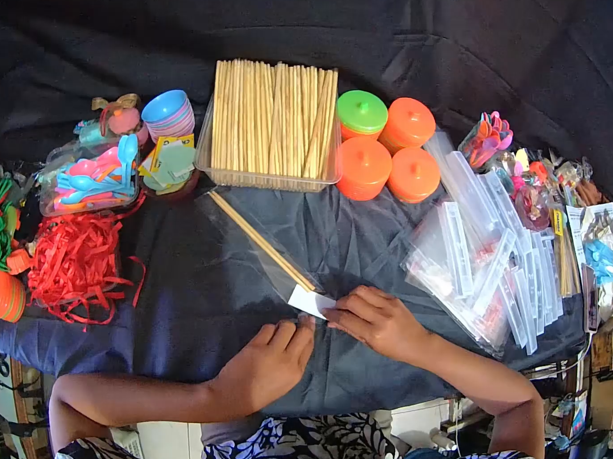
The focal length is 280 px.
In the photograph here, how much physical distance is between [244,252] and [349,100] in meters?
0.272

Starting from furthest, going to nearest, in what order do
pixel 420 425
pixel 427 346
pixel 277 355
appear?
pixel 420 425 → pixel 427 346 → pixel 277 355

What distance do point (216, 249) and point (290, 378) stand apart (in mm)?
192

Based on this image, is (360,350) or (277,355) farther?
(360,350)

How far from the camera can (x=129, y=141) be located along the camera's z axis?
0.340 metres

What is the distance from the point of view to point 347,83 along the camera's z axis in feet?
1.321

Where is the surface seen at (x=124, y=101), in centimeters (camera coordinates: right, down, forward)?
(-27.0, -19.9, 31.5)

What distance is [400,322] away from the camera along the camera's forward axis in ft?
0.945

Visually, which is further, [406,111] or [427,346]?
[406,111]

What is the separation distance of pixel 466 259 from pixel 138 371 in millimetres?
497

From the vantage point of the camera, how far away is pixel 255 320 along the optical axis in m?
0.333

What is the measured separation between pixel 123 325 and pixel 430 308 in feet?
1.421

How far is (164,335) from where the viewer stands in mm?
297

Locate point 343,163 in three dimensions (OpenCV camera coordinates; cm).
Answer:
(5.2, -9.2, 37.4)

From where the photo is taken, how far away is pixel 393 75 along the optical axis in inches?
15.06

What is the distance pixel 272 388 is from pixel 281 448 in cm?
18.6

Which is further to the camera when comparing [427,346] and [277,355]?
[427,346]

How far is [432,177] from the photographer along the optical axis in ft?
1.261

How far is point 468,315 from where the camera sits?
0.358 m

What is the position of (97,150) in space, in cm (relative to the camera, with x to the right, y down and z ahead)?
(-36.1, -14.4, 36.3)

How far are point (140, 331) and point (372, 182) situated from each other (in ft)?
1.241

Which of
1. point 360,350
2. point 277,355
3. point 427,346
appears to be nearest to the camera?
point 277,355

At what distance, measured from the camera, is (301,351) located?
0.277 m
